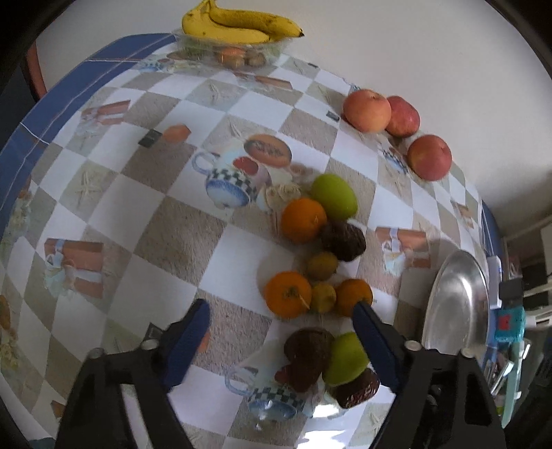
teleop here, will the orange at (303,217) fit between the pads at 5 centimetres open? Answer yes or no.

yes

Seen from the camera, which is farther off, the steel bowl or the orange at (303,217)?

the steel bowl

